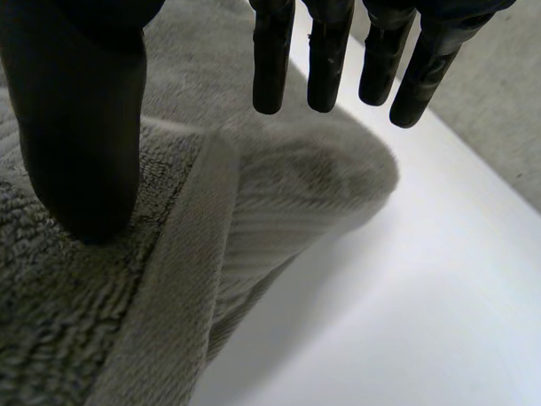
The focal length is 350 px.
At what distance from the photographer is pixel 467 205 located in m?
0.397

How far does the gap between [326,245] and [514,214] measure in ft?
1.003

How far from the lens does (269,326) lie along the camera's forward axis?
220 millimetres

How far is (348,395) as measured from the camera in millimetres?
214

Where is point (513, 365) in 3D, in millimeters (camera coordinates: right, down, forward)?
(195, 131, 280)

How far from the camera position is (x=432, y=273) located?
305mm

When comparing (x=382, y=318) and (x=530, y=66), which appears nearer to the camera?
(x=382, y=318)

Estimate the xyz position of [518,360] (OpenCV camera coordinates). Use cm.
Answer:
(20.3, 12.9, 28.6)

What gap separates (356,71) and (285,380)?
41.6 cm

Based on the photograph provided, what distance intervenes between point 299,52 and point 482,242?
301 millimetres

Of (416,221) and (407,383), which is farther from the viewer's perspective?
(416,221)

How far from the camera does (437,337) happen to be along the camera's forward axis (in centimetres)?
26.7

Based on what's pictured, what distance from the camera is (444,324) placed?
27.6cm

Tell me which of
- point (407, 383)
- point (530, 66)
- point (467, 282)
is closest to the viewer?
point (407, 383)

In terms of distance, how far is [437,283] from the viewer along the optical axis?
30.0cm

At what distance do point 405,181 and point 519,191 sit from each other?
0.711ft

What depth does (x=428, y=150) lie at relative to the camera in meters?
0.437

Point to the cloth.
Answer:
(279,214)
